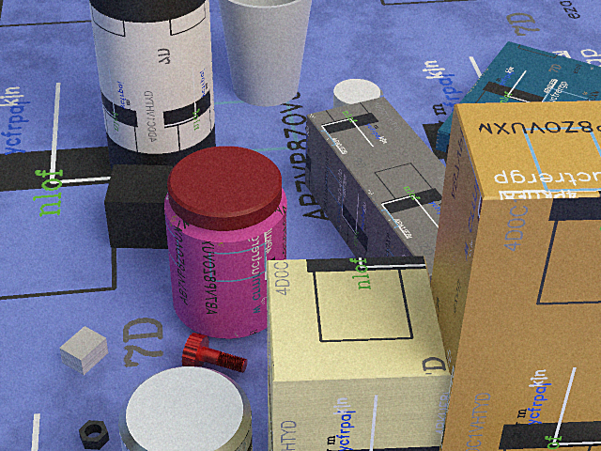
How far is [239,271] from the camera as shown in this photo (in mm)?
678

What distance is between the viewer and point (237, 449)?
51.0cm

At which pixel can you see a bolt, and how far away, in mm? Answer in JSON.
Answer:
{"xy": [203, 353], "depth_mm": 693}

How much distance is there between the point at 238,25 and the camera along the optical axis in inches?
34.81

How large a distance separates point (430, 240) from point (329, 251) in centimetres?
11.5

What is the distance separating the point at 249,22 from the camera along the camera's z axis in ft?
2.872

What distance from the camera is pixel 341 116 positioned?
2.654ft

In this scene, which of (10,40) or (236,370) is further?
(10,40)

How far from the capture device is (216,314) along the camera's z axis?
2.305ft

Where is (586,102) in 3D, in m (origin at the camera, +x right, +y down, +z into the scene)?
(0.108, -0.046, 0.397)

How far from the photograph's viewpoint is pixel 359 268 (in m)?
0.461

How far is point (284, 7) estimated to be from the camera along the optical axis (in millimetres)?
867

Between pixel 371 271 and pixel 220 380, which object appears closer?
pixel 371 271

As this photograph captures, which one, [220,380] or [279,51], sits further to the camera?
[279,51]

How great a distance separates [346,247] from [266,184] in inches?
5.67

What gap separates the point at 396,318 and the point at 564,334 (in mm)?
72

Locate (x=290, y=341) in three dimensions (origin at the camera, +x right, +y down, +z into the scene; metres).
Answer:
(-0.004, 0.047, 0.427)

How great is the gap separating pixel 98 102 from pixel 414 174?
33.1 centimetres
